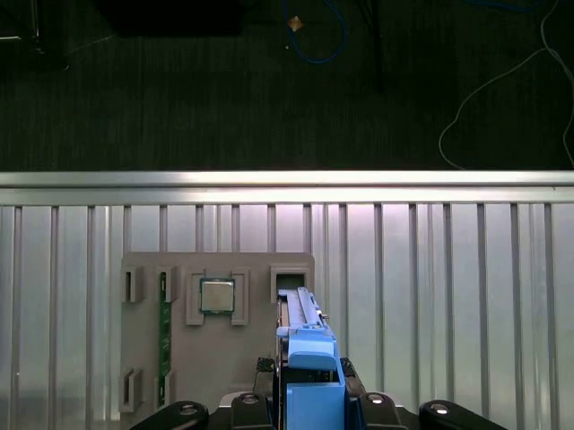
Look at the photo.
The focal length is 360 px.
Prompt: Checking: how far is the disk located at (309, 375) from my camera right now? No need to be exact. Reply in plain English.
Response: The disk located at (309, 375) appears at a camera distance of 0.13 meters.

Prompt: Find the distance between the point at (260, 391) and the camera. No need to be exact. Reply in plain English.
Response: In camera coordinates, the point at (260, 391) has a depth of 0.12 meters.

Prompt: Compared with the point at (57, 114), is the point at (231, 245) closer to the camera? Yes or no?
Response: yes

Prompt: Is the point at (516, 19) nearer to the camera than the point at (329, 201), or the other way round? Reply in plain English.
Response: Out of the point at (329, 201) and the point at (516, 19), closest to the camera is the point at (329, 201).

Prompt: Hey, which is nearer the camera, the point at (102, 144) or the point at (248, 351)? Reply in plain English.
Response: Of the point at (248, 351) and the point at (102, 144), the one nearer the lens is the point at (248, 351).

